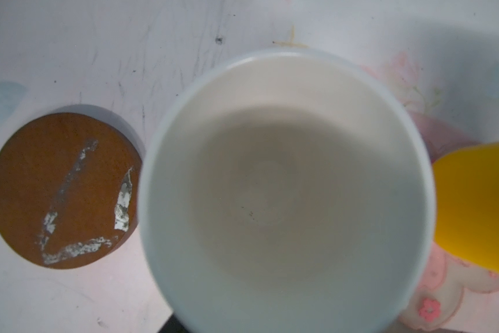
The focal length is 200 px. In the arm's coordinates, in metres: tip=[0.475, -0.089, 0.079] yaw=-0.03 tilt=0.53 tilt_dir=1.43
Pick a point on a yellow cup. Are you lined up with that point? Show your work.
Yellow cup: pixel (492, 178)
Spot straight below the gripper: (257, 240)
Gap right in the image: about 0.135 m
Gap up in the image: about 0.046 m
Image right, in the arm's axes = (cos(yaw), sin(yaw)) = (cos(-0.03), sin(-0.03)) = (1.000, -0.030)
Image up, in the arm's axes = (-sin(yaw), cos(yaw)) = (0.030, 1.000)
Move = gap right * image right + gap up * image up = 0.135 * (1.000, -0.030) + 0.046 * (0.030, 1.000) = (0.136, 0.042) m
Target = tip + move = (0.475, -0.089) + (0.136, 0.042) = (0.611, -0.047) m
Distance to move = sqrt(0.136^2 + 0.042^2) = 0.142 m
Lined up (within 0.02 m)? 0.142 >= 0.02, so no
